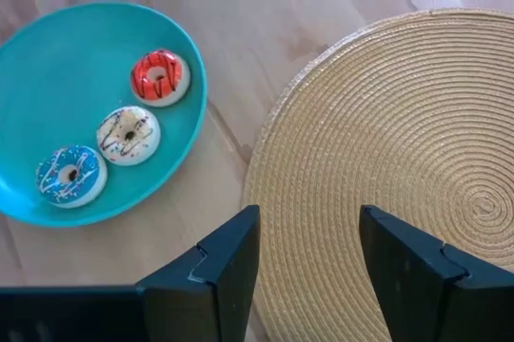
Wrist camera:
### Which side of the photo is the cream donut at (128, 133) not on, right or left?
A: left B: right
B

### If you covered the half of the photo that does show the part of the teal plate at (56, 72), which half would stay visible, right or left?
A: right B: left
A

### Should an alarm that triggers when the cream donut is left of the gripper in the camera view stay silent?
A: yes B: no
B

